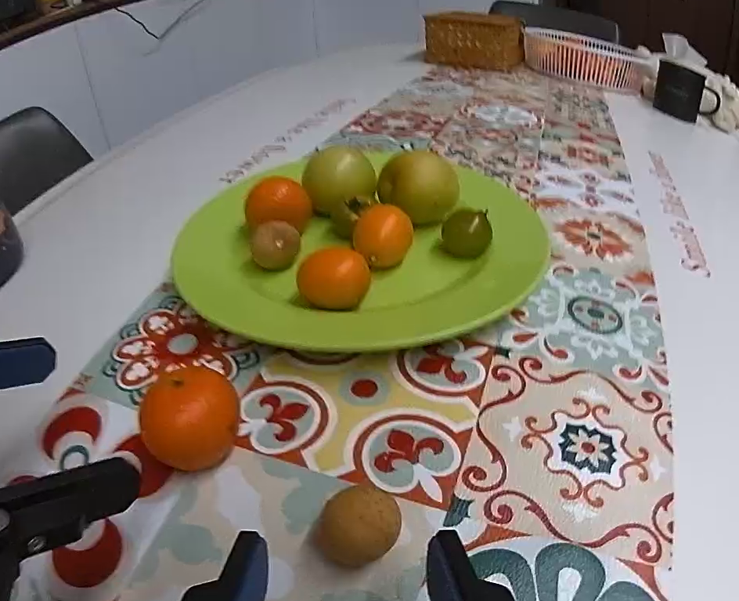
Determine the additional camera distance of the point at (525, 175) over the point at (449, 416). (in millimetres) 194 millimetres.
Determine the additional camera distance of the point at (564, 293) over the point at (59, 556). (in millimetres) 116 millimetres.
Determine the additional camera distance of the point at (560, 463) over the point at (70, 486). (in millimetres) 72 millimetres.
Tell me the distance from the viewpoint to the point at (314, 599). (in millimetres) 132 millimetres.
